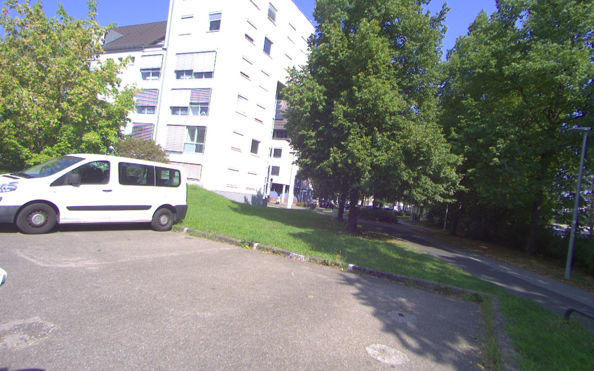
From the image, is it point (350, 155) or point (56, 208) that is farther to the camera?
point (350, 155)

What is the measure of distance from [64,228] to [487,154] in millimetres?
14544

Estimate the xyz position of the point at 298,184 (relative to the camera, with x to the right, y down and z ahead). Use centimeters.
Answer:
(26, -23, 5736)

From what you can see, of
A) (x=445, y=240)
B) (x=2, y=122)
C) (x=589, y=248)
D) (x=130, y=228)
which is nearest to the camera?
(x=130, y=228)

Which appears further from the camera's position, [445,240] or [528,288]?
[445,240]

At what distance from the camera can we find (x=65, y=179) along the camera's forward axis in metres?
6.88

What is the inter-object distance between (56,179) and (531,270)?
46.7ft

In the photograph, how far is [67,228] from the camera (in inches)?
303

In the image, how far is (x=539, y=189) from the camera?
37.6ft

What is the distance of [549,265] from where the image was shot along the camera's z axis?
39.3 feet

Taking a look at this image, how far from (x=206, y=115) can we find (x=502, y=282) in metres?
23.5

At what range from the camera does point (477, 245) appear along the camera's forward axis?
54.0 ft

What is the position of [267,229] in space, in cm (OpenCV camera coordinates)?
(-109, 161, 1162)

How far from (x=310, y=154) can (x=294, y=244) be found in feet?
20.4

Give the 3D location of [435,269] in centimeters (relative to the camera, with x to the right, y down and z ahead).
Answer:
(360, 211, 799)

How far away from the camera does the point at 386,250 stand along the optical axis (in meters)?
10.3

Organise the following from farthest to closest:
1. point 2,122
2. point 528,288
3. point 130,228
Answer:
1. point 2,122
2. point 130,228
3. point 528,288

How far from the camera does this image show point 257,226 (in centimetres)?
1244

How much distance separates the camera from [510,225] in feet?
65.0

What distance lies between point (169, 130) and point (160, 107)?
240cm

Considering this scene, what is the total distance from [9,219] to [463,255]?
45.1 ft

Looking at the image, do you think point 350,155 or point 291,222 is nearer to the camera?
point 350,155

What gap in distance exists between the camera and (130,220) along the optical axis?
8228 millimetres
